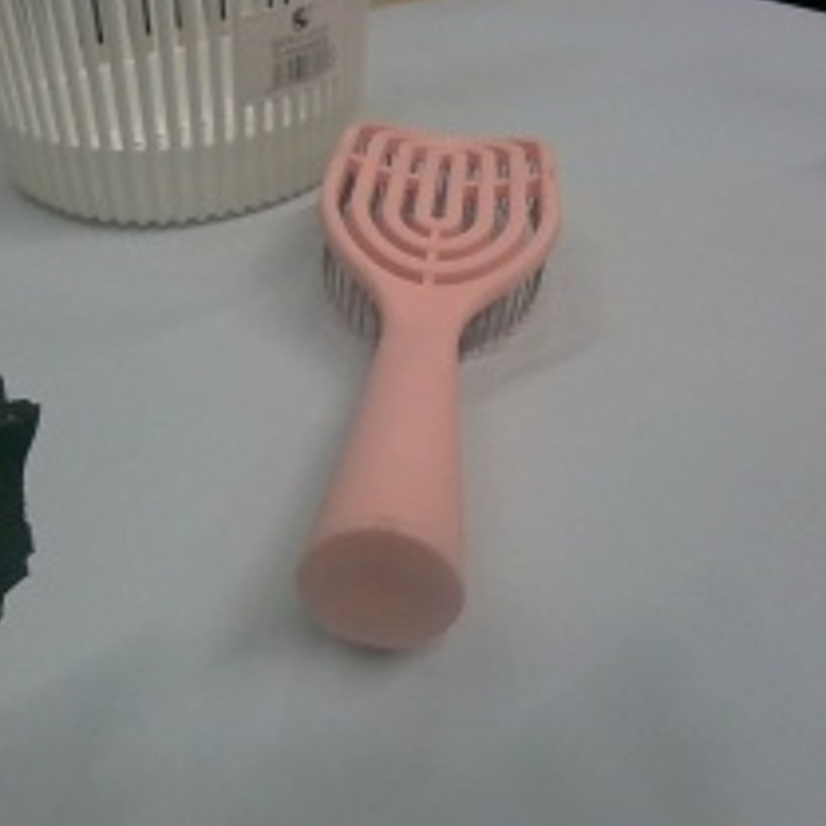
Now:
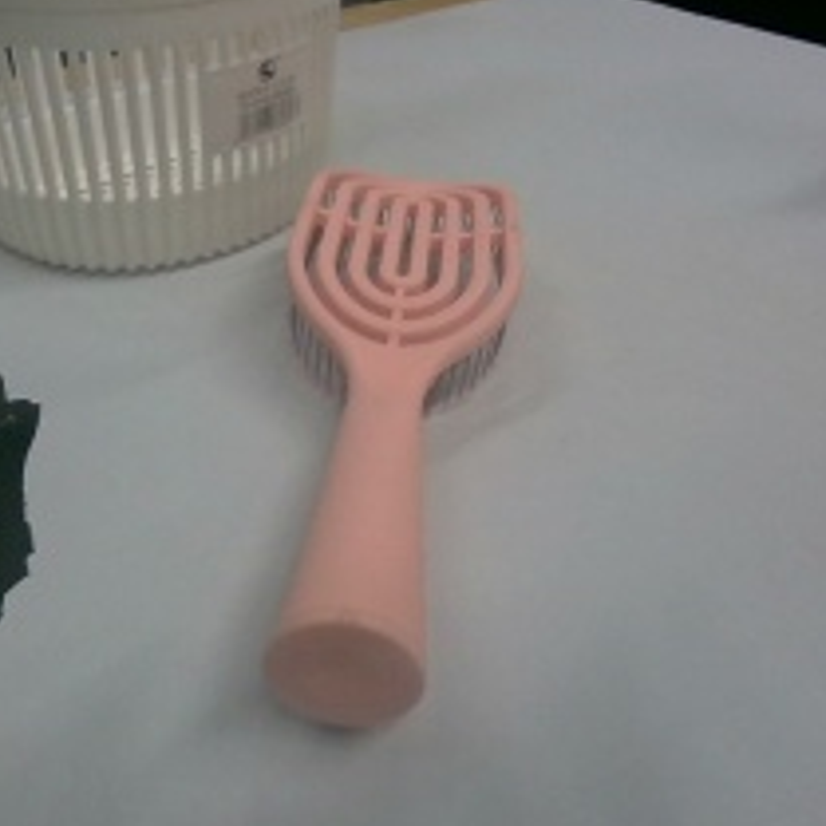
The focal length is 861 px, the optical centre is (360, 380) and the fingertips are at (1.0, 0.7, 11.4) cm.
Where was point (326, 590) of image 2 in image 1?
[363, 500]
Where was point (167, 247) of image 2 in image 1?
[199, 200]
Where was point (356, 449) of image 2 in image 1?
[391, 379]
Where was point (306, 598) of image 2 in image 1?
[343, 508]
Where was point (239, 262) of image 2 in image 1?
[270, 218]
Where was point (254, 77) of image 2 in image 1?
[288, 24]
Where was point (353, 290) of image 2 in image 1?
[387, 232]
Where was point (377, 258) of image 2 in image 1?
[411, 203]
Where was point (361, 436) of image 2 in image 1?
[396, 368]
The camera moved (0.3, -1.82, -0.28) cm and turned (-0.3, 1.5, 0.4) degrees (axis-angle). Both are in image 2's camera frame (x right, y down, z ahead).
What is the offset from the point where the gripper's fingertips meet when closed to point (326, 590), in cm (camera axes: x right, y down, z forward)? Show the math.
Same point in image 1: (363, 500)
Lens distortion: small
With the camera's turn undone = (363, 500) rotated by (0.3, -1.5, -0.4) degrees = (341, 495)
Disparity in y = 495 - 590 = -95 px
Pixels from centre = 495 - 380 = 115 px
Depth = (focal length × move down - pixels from centre × move ahead) / disparity = (861 × (-1.82) - 115 × (-0.28)) / (-95) = (-1567.02 - (-32.2)) / (-95) = -1534.82 / (-95) = 16.2 cm
Right of the camera = (x - centre x) × depth / focal length = (326 - 360) × 16.2 / 861 = -0.6 cm
Down from the camera = (y - centre y) × depth / focal length = (590 - 380) × 16.2 / 861 = 4.0 cm
Offset = (right, down, depth) - fingertips = (-0.6, 4.0, 16.2) - (1.0, 0.7, 11.4) = (-1.6, 3.3, 4.8) cm
Would closing now pinch that exact spot? no
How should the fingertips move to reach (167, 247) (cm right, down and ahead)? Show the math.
Same point in image 1: (199, 200)
Lens distortion: small
With the camera's turn undone = (199, 200) rotated by (0.3, -1.5, -0.4) degrees = (174, 196)
Disparity in y = 196 - 247 = -51 px
Pixels from centre = 196 - 380 = -184 px
Depth = (focal length × move down - pixels from centre × move ahead) / disparity = (861 × (-1.82) - (-184) × (-0.28)) / (-51) = (-1567.02 - 51.52) / (-51) = -1618.54 / (-51) = 31.7 cm
Right of the camera = (x - centre x) × depth / focal length = (167 - 360) × 31.7 / 861 = -7.1 cm
Down from the camera = (y - centre y) × depth / focal length = (247 - 380) × 31.7 / 861 = -4.9 cm
Offset = (right, down, depth) - fingertips = (-7.1, -4.9, 31.7) - (1.0, 0.7, 11.4) = (-8.1, -5.6, 20.3) cm
Would closing now pinch that exact spot? no
